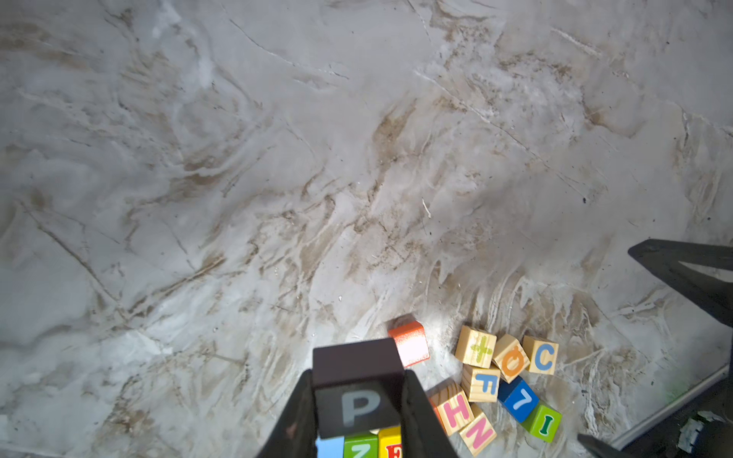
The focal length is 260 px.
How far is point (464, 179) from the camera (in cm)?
24.9
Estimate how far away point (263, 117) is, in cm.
21.2
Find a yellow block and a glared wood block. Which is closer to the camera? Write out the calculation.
Yellow block: pixel (390, 437), depth ≈ 21.9 cm
Glared wood block: pixel (540, 350), depth ≈ 25.3 cm
Compare the depths: 21.9 < 25.3
Closer: yellow block
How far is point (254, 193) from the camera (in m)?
0.211
